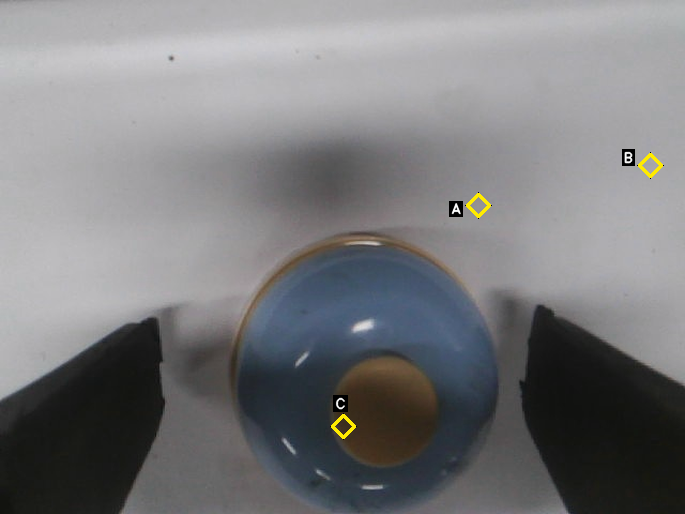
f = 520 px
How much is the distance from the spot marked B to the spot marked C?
My estimate is 116 mm.
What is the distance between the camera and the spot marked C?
Somewhere near 98 mm.
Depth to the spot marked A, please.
The depth is 146 mm.
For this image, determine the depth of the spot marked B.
About 151 mm.
